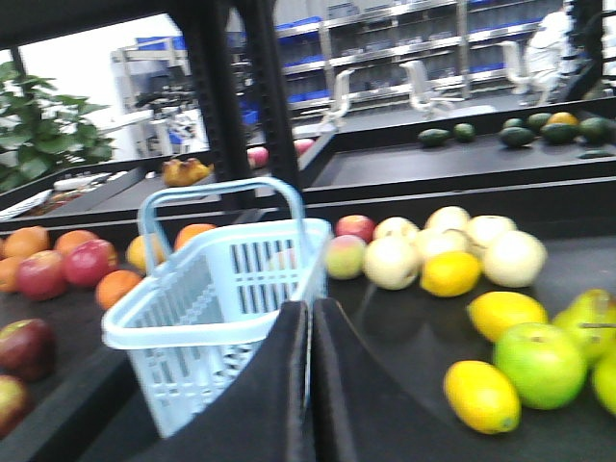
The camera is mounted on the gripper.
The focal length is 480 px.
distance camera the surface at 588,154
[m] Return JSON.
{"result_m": 1.069}
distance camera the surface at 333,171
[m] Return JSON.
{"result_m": 1.506}
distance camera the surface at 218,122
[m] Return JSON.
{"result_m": 1.025}
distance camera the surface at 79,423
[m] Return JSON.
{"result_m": 0.487}
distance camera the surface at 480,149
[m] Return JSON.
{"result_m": 1.465}
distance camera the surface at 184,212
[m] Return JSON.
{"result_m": 1.207}
